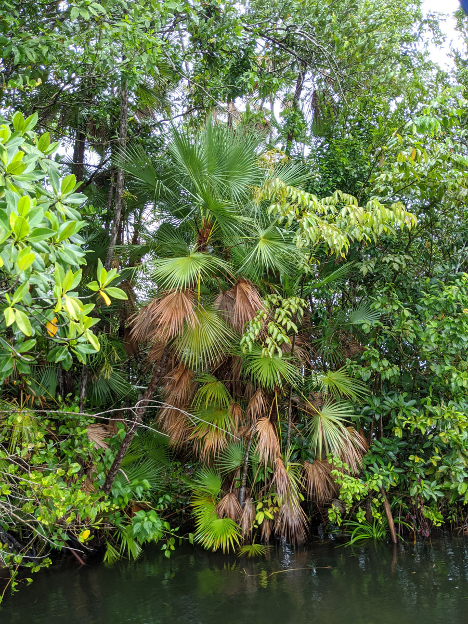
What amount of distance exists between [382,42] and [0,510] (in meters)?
7.01

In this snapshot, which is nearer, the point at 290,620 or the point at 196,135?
the point at 290,620

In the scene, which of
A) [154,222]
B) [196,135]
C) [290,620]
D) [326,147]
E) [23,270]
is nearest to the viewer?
[23,270]

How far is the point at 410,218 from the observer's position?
4.71 metres

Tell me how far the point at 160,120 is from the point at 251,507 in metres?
5.36

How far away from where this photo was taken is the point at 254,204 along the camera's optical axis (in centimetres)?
537

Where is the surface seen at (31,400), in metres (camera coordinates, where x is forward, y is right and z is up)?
(5.04, -2.12, -0.93)

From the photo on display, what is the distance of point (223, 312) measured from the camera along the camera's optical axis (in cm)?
517

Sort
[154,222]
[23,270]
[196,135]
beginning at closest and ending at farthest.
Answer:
[23,270], [196,135], [154,222]

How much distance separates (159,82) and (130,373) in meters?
3.95

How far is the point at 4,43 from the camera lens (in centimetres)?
422

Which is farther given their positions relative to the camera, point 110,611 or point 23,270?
point 110,611

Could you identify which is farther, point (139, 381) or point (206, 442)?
point (139, 381)

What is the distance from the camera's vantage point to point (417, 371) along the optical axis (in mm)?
5805

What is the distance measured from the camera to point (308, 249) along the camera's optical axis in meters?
5.29

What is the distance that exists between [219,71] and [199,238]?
7.59 feet

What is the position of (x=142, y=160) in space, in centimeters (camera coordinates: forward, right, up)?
(536, -102, 168)

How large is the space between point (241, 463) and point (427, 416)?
2.16 m

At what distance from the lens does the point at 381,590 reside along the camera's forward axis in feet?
13.9

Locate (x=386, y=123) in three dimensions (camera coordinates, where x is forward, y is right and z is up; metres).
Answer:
(6.38, 2.02, 2.50)

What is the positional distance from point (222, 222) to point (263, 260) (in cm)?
59

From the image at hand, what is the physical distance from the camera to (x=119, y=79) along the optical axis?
5.11m

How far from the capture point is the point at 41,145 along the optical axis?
291cm
